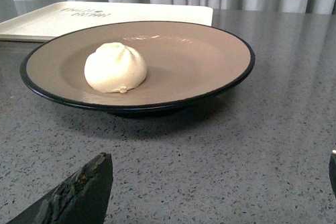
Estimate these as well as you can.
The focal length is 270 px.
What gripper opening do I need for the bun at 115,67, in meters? 0.056
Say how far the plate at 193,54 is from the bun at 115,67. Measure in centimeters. 11.3
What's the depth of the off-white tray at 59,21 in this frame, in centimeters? 55.8
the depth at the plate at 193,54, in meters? 0.318
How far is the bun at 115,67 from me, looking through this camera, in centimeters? 23.1
